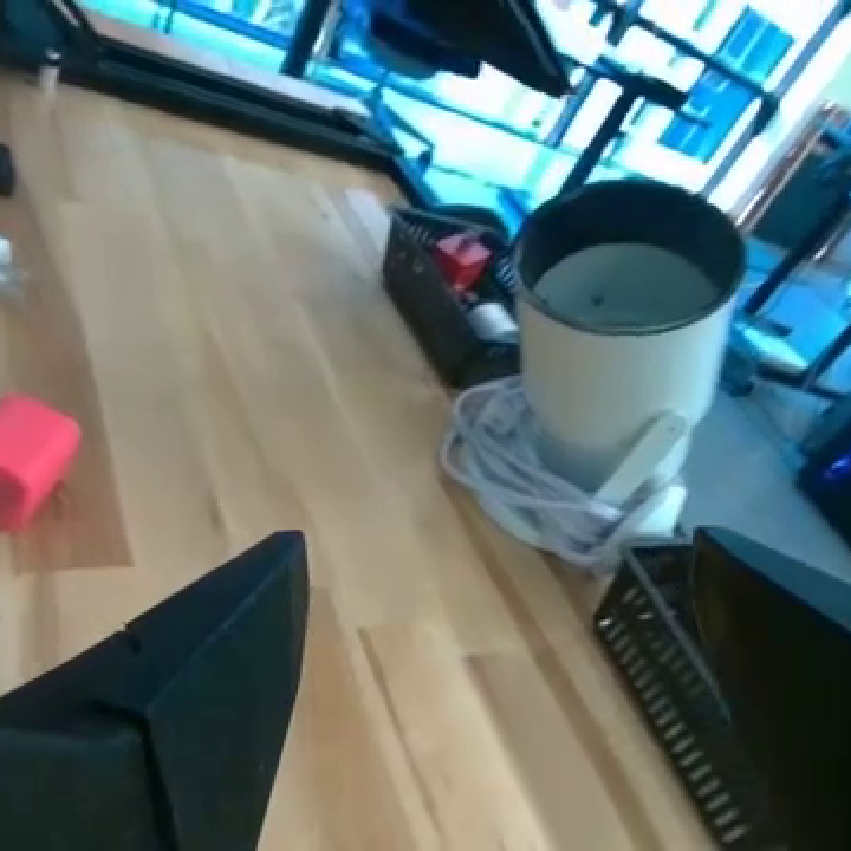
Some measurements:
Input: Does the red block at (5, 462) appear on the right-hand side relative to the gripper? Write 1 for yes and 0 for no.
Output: 0
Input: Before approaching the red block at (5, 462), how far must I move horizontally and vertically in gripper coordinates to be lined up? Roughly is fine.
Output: It's 167 mm left and 52 mm down.
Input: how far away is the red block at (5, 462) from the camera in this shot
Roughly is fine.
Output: 272 mm from the camera.
